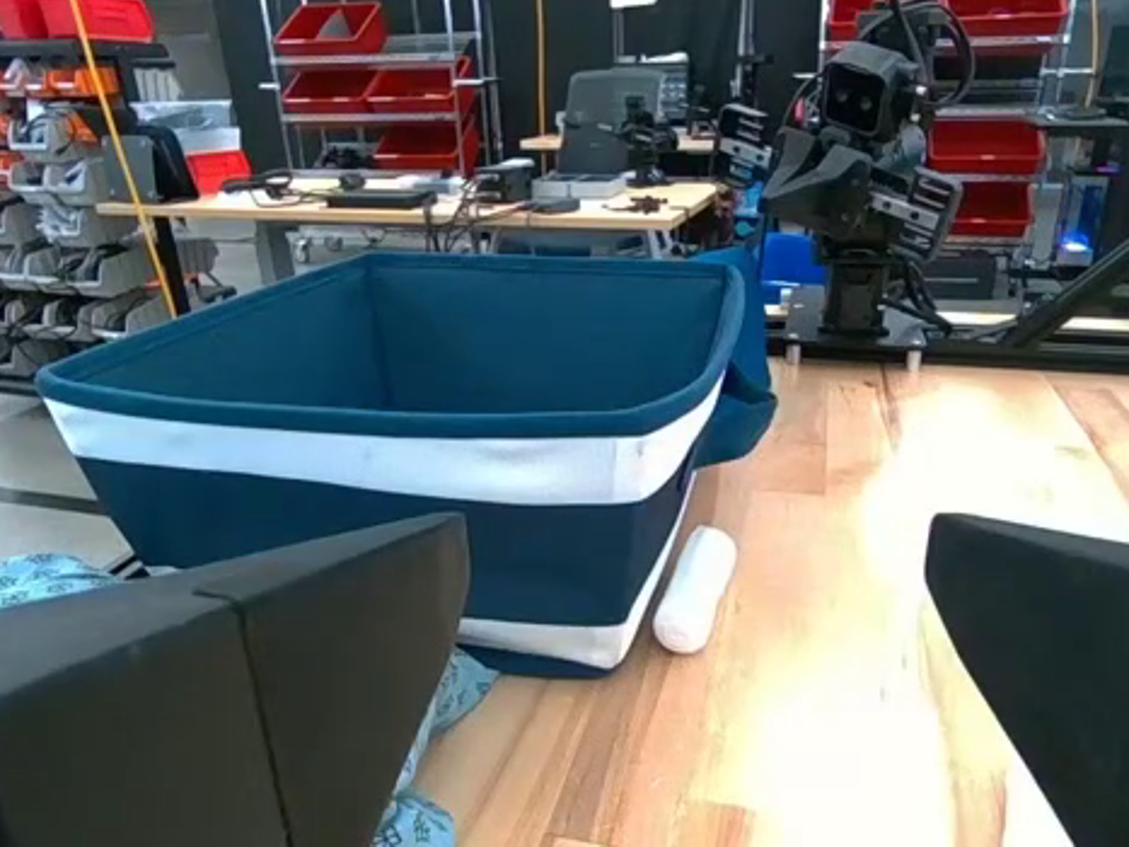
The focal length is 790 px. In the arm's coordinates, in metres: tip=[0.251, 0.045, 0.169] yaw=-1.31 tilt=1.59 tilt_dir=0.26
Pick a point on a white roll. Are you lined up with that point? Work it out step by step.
White roll: at (707, 565)
Going straight down, the gripper lands: below the picture
Gap right in the picture ≈ 0.019 m
Gap up in the picture ≈ 0.249 m
Picture right, in the arm's axes = (cos(yaw), sin(yaw)) = (cos(-1.31), sin(-1.31)) = (0.258, -0.966)
Picture up, in the arm's axes = (-sin(yaw), cos(yaw)) = (0.966, 0.258)
Move = gap right * picture right + gap up * picture up = 0.019 * (0.258, -0.966) + 0.249 * (0.966, 0.258) = (0.245, 0.046) m
New position = tip + move = (0.251, 0.045) + (0.245, 0.046) = (0.496, 0.091) m
Distance to move = sqrt(0.245^2 + 0.046^2) = 0.249 m
Lined up (within 0.02 m)? 0.249 >= 0.02, so no
